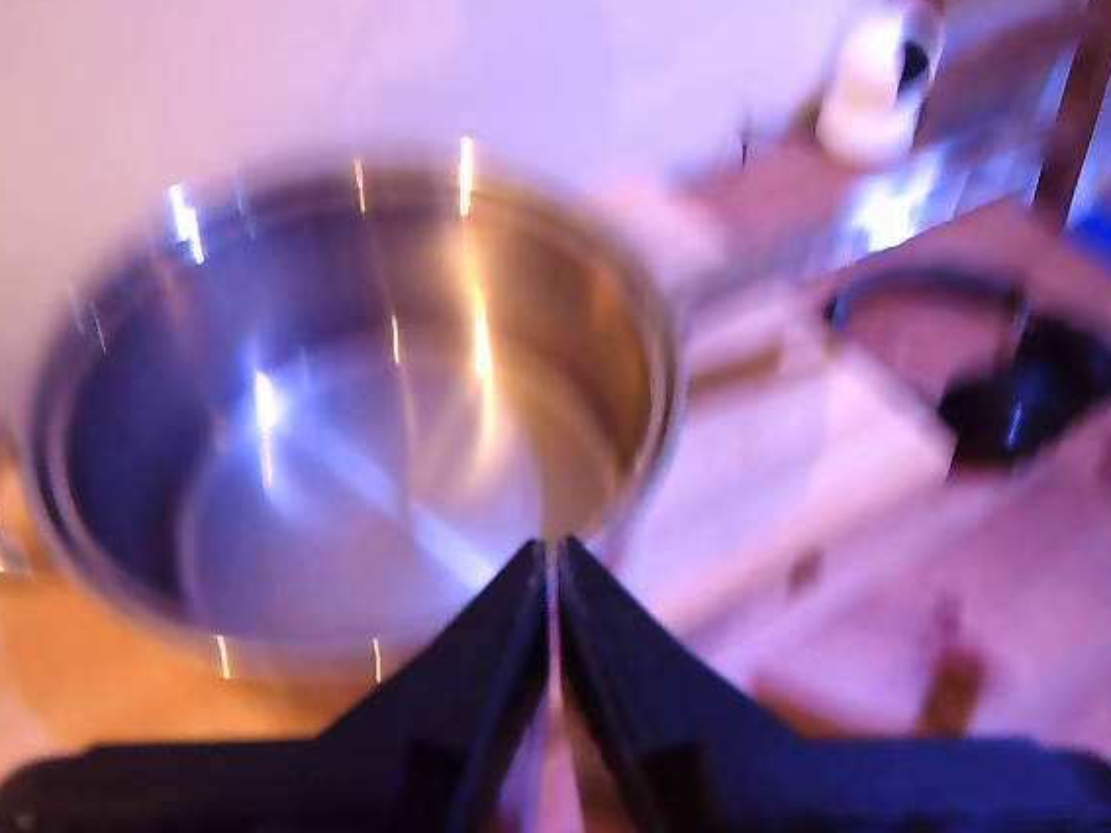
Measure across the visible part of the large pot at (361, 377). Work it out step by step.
Real span: about 22.6 cm
Edges: (21, 459), (681, 367)
Span in pixels = sqrt((681 - 21)^2 + (459 - 367)^2) = 666 px
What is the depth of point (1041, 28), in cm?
86.5
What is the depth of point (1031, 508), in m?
0.57
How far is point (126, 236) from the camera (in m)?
0.53
